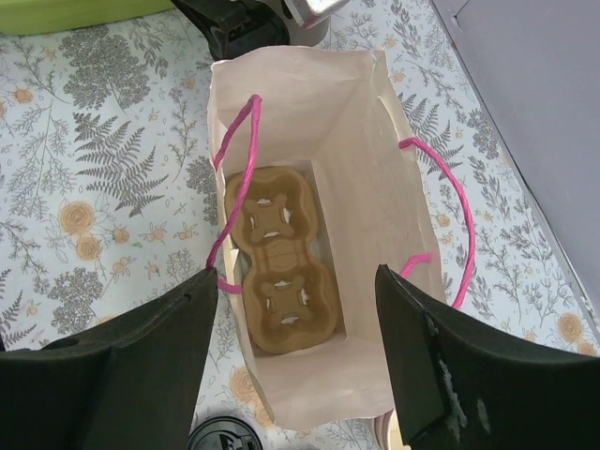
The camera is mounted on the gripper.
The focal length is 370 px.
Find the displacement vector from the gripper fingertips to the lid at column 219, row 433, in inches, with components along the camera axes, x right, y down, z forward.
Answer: (-3.6, 8.4, 10.5)
